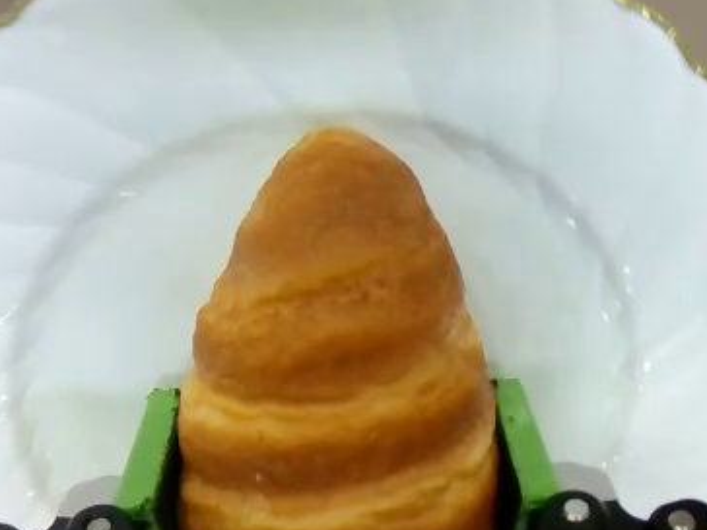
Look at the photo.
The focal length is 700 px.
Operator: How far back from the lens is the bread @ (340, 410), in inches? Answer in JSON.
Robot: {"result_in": 4.6}
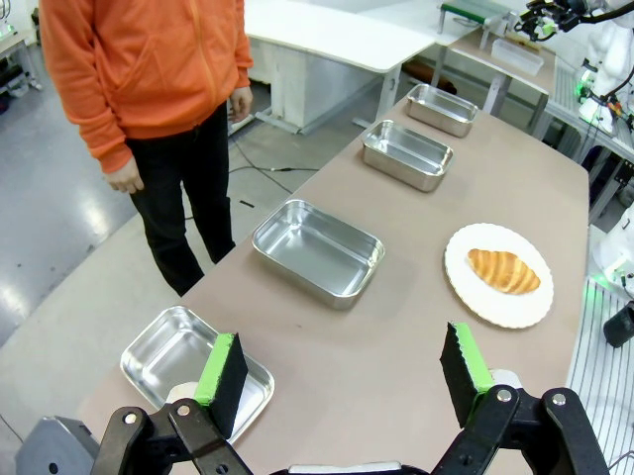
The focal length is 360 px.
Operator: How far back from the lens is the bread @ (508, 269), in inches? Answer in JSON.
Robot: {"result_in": 21.6}
